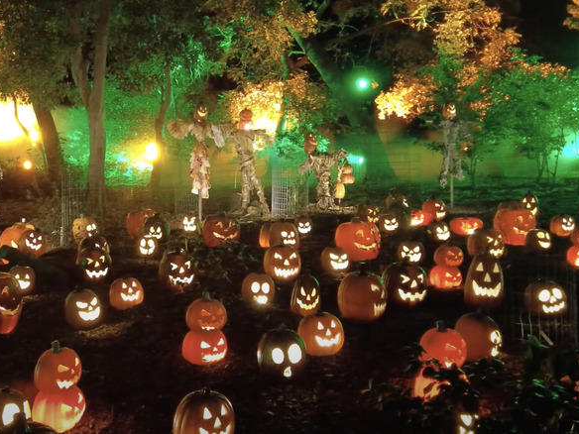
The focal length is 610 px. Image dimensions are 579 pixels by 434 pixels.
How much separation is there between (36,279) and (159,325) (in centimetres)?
300

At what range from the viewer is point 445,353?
5687 millimetres

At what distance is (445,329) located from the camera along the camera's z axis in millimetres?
5837

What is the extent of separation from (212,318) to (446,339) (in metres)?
2.54

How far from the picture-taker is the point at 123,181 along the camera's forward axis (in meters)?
28.2

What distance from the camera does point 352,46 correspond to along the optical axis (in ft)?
103

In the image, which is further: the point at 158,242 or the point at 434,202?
the point at 434,202

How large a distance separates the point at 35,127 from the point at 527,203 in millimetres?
24281

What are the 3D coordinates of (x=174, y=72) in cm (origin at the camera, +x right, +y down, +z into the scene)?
(-434, -546, 2280)

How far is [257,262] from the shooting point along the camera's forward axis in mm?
10829

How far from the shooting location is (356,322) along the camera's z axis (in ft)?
24.2

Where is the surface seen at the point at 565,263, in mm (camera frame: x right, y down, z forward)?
(4511, 755, 10132)

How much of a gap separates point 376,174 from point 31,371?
17536 mm

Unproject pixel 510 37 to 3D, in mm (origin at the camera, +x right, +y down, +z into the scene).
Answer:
(7377, -6027, 20660)

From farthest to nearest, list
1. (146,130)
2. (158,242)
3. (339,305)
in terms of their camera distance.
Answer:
(146,130) → (158,242) → (339,305)

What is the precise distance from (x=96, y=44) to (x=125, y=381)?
11.2 metres

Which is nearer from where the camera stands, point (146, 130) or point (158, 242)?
point (158, 242)

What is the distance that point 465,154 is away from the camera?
1926 cm

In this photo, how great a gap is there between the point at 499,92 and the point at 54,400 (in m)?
17.7

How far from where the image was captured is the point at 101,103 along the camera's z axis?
15.1 meters

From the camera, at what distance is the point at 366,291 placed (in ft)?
24.0

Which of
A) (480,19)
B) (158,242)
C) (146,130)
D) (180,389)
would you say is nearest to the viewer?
(180,389)

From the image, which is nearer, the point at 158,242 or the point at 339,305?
the point at 339,305
